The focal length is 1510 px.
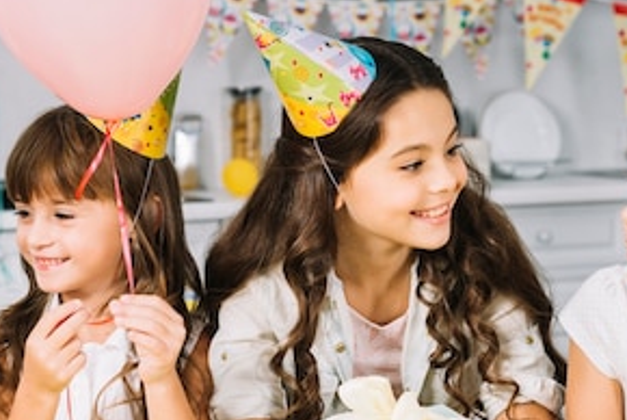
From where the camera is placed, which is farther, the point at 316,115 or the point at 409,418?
the point at 316,115

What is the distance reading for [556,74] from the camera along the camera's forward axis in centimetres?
466

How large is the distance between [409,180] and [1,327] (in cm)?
55

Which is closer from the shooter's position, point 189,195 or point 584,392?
point 584,392

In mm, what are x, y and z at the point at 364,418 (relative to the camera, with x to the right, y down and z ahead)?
(50, 207, 1500)

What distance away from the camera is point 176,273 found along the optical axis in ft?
6.38

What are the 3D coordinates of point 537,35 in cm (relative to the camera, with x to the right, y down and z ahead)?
(63, -49, 423)

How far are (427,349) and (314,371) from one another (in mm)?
158

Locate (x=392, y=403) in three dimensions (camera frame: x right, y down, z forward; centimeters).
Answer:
(8, 19, 150)

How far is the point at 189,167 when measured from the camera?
4.12 metres

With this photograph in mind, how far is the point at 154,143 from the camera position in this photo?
72.8 inches

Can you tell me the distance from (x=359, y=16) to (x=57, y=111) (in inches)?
89.4

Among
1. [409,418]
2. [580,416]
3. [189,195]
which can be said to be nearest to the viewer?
[409,418]

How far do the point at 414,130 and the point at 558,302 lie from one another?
2321 millimetres

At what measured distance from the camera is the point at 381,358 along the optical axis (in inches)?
76.5

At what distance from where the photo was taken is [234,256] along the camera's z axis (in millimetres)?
1942

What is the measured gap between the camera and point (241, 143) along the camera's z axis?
4214 millimetres

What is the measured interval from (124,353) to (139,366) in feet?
0.58

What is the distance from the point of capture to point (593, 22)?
15.3 feet

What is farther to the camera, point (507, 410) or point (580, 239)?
point (580, 239)

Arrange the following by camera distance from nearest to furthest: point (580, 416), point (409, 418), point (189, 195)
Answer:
1. point (409, 418)
2. point (580, 416)
3. point (189, 195)

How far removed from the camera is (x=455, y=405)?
1892 millimetres

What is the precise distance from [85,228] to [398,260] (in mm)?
419
